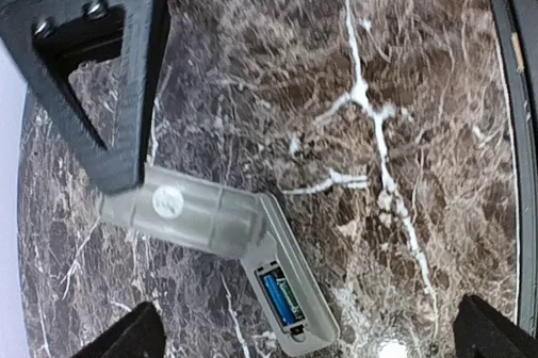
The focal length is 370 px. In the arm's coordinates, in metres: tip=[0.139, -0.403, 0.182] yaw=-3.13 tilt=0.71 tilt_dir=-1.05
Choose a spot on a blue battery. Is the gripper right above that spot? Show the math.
Blue battery: pixel (276, 296)
Going straight down, the gripper lands at: (403, 245)
Gap right in the picture ~ -0.092 m
Gap up in the picture ~ -0.039 m
Picture right, in the arm's axes = (cos(yaw), sin(yaw)) = (cos(-3.13), sin(-3.13)) = (-1.000, -0.012)
Picture up, in the arm's axes = (-sin(yaw), cos(yaw)) = (0.012, -1.000)
Move = gap right * picture right + gap up * picture up = -0.092 * (-1.000, -0.012) + (-0.039) * (0.012, -1.000) = (0.092, 0.040) m
Target = tip + move = (0.139, -0.403) + (0.092, 0.040) = (0.231, -0.363) m
Distance to move = sqrt(0.092**2 + 0.040**2) = 0.100 m
Lined up (within 0.02 m)? 0.100 >= 0.02, so no
